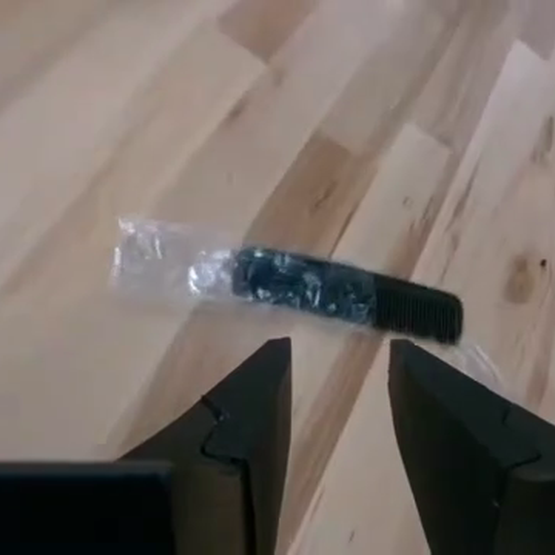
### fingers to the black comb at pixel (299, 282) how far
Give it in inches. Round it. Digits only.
6

